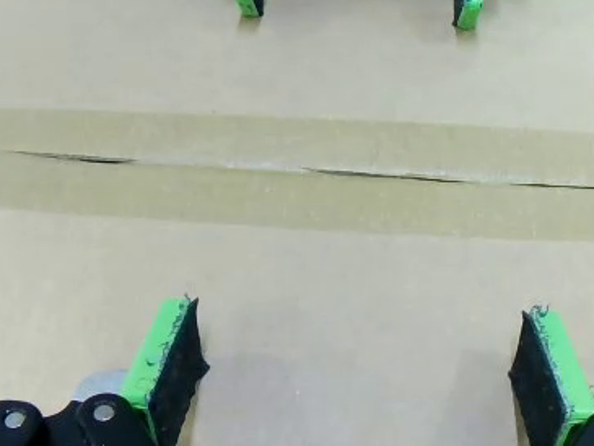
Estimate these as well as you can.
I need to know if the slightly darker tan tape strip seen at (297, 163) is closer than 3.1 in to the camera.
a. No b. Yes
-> a.
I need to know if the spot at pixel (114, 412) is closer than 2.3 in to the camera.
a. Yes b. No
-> b.
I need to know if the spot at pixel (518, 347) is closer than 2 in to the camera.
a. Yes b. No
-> b.
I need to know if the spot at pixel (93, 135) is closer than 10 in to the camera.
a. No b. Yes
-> b.
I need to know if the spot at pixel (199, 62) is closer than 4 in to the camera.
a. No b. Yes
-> a.
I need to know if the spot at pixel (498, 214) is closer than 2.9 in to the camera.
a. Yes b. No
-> b.
